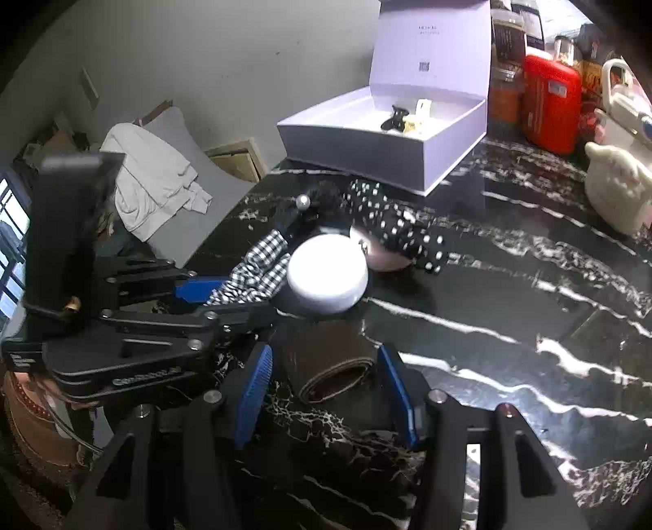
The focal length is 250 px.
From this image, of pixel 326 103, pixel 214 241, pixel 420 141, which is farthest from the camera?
pixel 326 103

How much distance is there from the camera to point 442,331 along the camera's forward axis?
13.9 cm

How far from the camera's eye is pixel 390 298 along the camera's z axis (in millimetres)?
163

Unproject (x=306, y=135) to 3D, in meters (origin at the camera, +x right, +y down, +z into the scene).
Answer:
(-0.022, -0.182, 0.273)

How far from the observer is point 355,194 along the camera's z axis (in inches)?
6.65

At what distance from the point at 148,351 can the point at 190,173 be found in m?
0.87

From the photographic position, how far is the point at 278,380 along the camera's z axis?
0.485 feet

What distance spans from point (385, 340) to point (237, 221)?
0.698 feet

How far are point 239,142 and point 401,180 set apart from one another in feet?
2.75

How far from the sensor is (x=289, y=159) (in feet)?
1.12

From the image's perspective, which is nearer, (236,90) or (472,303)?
(472,303)

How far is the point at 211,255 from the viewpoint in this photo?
24.5 centimetres

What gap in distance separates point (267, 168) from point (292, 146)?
652 millimetres

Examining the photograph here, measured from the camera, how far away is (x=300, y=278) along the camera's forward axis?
0.14m

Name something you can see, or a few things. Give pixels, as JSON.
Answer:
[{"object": "brown elastic band", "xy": [330, 367]}]

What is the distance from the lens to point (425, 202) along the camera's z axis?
0.21 metres

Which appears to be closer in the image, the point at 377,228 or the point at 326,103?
the point at 377,228

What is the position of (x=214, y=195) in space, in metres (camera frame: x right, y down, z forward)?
(-0.402, -0.315, 0.818)
